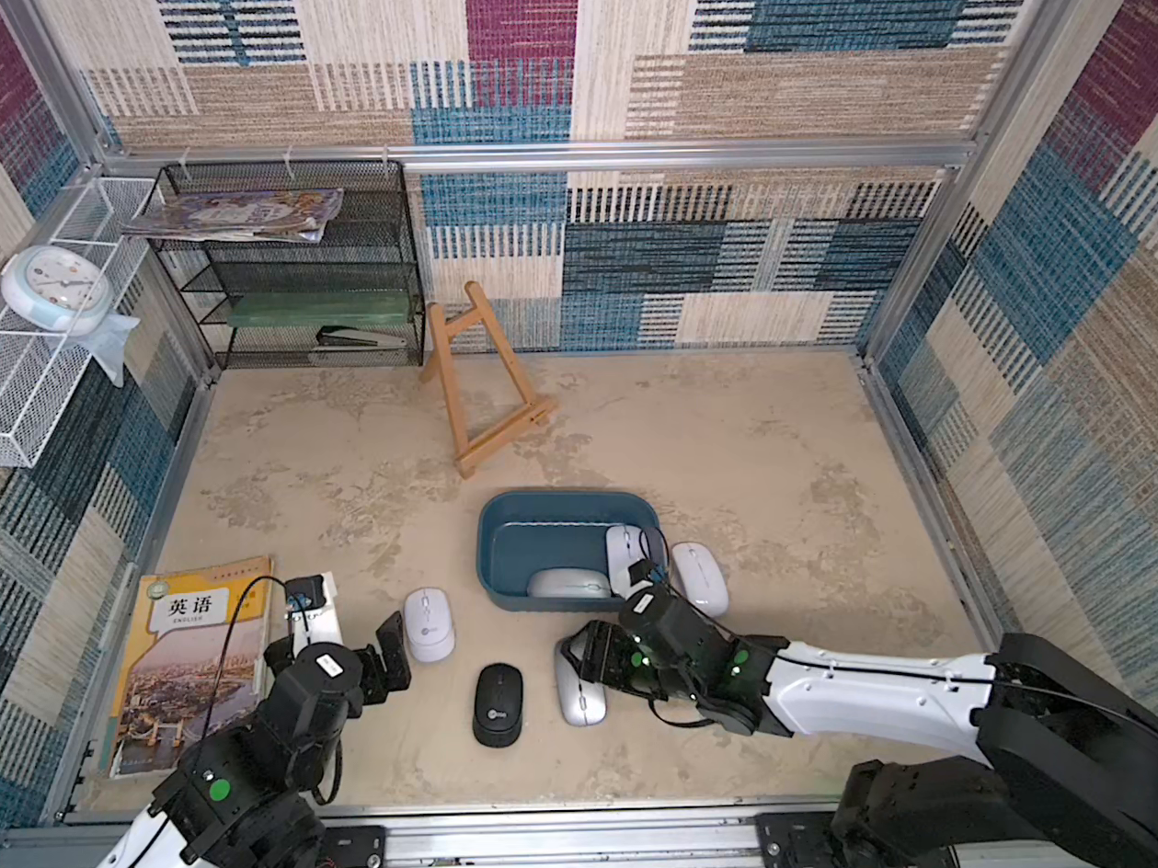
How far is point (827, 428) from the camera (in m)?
1.137
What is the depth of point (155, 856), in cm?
50.6
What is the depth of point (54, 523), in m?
0.860
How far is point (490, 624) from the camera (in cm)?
92.0
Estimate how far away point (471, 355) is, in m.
1.258
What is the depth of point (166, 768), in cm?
80.1
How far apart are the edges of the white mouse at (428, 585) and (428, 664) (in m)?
0.100
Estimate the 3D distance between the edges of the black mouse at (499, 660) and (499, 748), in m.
0.101
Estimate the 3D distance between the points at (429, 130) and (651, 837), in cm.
90.8
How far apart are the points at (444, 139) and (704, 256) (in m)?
0.449
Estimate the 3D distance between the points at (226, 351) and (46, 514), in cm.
37.6
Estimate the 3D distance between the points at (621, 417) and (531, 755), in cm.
54.1
